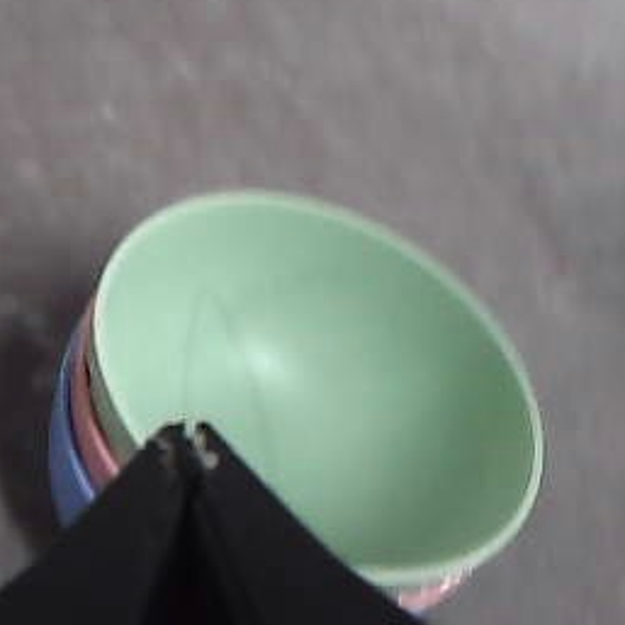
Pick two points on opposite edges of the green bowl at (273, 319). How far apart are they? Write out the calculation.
Physical size ≈ 15.1 cm
Edge pixels: (104, 270), (537, 482)
Size in pixels = √((537 - 104)² + (482 - 270)²) = 482 px
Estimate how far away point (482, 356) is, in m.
0.391
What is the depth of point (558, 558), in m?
0.490
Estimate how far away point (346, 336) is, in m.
0.432
